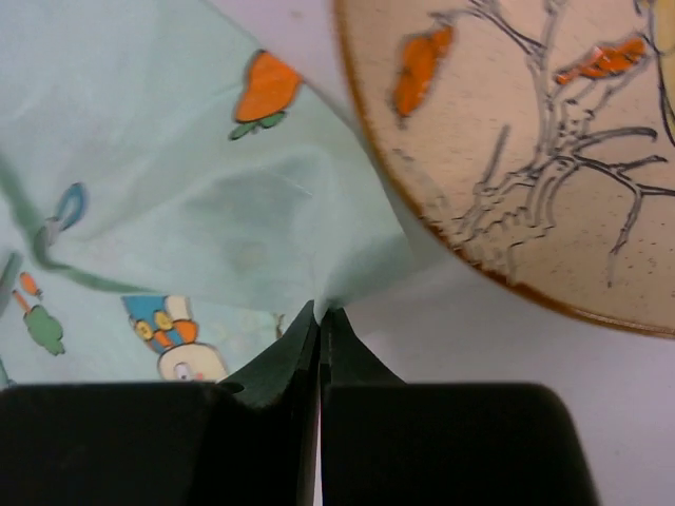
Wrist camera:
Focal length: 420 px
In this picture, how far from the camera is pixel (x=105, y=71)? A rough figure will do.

~20 cm.

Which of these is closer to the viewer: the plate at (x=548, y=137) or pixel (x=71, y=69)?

The plate at (x=548, y=137).

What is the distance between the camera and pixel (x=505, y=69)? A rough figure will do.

~13 cm.

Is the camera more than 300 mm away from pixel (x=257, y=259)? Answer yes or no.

No.

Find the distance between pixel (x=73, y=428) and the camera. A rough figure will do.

~3 cm.

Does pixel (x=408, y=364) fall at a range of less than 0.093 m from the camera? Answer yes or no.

No.

